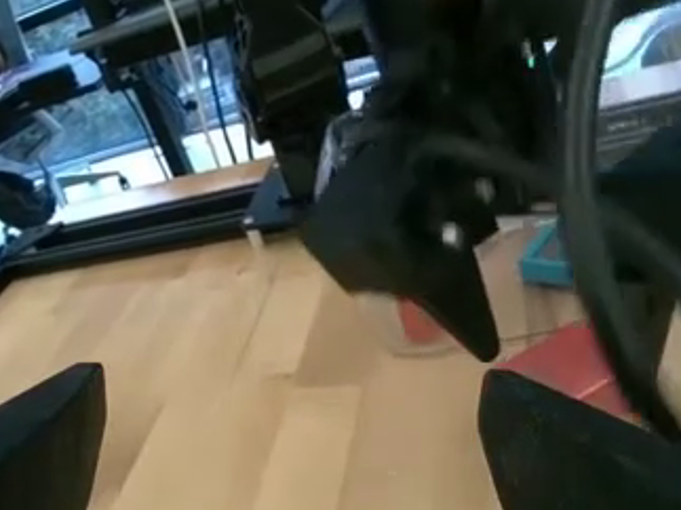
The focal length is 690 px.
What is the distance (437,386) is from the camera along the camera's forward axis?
0.405m

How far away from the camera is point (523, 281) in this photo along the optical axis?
0.460m

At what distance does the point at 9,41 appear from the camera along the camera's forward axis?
8.907 feet

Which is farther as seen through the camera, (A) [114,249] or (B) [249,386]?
(A) [114,249]

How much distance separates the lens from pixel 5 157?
2.957m

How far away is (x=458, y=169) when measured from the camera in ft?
0.768

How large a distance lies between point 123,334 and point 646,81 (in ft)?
1.434

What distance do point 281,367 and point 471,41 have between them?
27.8cm

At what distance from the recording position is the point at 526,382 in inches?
4.07

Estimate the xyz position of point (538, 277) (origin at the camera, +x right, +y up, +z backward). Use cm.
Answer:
(11.9, -1.4, -44.4)

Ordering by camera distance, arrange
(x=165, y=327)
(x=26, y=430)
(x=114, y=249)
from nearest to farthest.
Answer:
(x=26, y=430)
(x=165, y=327)
(x=114, y=249)

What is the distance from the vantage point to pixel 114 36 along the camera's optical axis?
1.057 meters

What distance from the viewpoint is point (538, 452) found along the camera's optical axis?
3.65 inches

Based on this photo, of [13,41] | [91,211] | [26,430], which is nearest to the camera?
[26,430]

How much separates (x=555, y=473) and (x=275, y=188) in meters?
0.570

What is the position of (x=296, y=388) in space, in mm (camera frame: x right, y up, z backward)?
(-30, -86, -438)

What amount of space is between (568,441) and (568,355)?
0.946 ft

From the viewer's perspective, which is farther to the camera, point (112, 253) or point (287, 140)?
point (112, 253)

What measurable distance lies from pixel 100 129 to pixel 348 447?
328.5 centimetres

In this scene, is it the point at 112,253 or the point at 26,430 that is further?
the point at 112,253

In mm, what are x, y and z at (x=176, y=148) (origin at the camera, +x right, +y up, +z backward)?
(-579, 373, -2345)

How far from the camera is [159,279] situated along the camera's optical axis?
0.616 metres

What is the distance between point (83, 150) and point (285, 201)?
3.103 meters
